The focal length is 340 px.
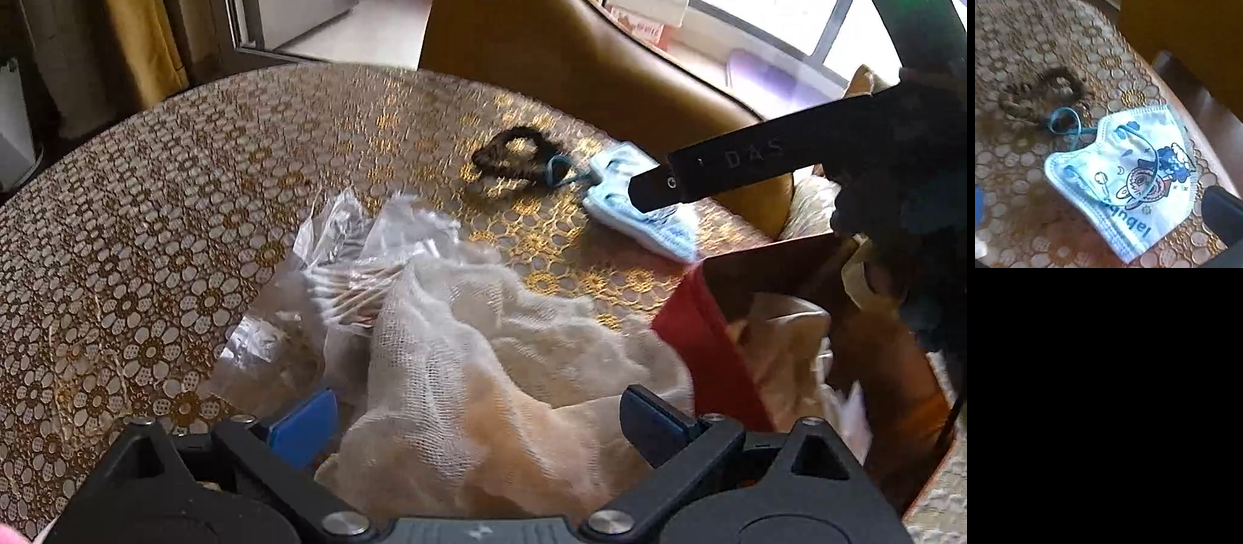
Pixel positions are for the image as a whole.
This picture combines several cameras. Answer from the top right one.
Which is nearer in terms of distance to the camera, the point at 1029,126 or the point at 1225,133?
the point at 1029,126

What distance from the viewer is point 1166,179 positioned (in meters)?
0.227

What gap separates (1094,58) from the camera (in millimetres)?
297

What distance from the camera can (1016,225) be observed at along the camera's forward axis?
0.718ft

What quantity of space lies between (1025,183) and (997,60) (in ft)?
0.425

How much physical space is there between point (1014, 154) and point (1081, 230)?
0.255 feet

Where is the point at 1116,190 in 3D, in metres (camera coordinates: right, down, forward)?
(0.005, 0.037, 0.220)

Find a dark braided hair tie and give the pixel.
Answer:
[1043, 95]

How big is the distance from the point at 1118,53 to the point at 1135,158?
0.111 meters

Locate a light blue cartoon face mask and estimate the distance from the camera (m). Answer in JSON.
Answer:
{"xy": [1125, 177], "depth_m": 0.227}

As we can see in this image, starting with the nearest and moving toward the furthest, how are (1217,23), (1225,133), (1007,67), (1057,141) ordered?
(1057,141) → (1007,67) → (1217,23) → (1225,133)

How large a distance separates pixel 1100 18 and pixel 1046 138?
5.79 inches

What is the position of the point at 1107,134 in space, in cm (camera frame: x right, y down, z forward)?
(-0.1, 0.0, 24.0)

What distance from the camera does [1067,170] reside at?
0.216 meters

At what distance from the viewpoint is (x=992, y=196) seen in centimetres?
23.0

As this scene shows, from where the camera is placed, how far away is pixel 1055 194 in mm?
231

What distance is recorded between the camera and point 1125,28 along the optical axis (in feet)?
2.227

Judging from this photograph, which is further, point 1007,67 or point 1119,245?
point 1007,67

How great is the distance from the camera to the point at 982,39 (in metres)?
0.314
